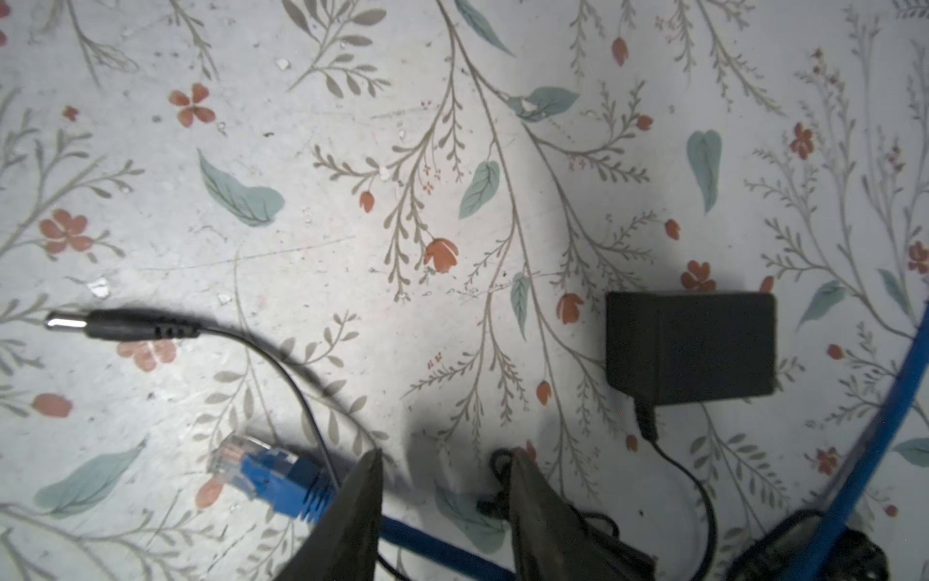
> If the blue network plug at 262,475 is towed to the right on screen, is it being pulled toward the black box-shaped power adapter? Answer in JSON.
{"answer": "yes"}
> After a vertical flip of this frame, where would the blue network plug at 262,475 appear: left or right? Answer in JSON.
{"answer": "left"}
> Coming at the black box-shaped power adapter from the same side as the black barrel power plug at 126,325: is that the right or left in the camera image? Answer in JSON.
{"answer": "left"}
